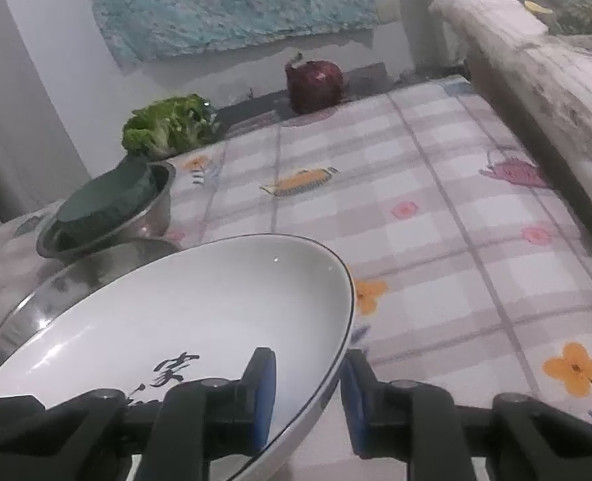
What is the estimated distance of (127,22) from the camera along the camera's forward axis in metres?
2.11

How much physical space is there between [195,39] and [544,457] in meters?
2.33

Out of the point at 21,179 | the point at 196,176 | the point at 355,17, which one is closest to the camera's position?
the point at 196,176

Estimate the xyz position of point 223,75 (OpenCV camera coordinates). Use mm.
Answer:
(-343, -778, 2256)

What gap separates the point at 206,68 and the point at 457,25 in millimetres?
1750

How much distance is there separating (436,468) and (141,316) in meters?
0.17

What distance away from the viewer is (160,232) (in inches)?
19.53

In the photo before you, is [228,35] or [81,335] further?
[228,35]

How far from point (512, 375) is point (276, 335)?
142 millimetres

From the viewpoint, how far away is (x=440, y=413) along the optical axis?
8.3 cm

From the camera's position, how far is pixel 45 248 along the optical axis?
47.7cm

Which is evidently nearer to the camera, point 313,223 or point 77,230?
point 313,223

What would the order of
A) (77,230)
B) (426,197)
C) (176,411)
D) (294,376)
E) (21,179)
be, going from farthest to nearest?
(21,179), (77,230), (426,197), (294,376), (176,411)

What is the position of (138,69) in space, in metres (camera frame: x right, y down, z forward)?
(-0.765, -0.832, 2.243)

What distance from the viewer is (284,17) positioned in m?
2.08

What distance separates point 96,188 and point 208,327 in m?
0.41

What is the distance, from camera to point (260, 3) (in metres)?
2.04

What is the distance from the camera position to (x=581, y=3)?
17.15 inches

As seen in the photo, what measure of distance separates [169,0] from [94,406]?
90.74 inches

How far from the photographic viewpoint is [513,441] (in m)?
0.07

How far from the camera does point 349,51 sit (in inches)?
85.03

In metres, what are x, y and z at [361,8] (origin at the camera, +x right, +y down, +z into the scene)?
(0.288, -1.026, 2.027)

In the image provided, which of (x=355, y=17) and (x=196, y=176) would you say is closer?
(x=196, y=176)
